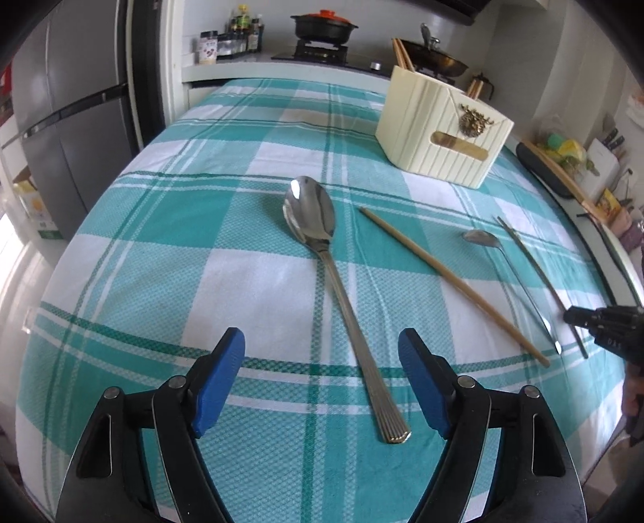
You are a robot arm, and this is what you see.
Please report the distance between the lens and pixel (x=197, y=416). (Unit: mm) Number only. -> 59
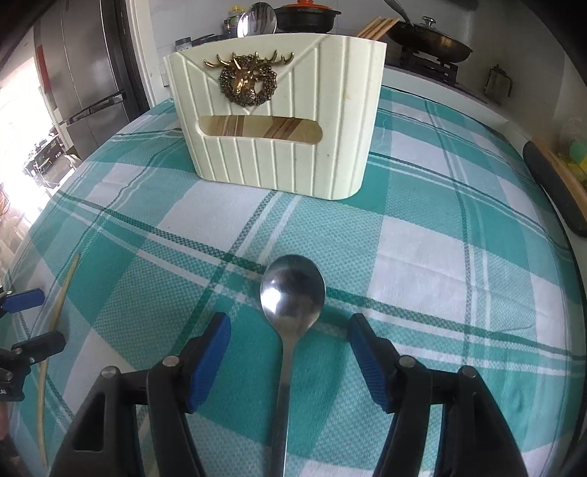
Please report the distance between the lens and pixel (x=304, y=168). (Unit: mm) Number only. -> 162
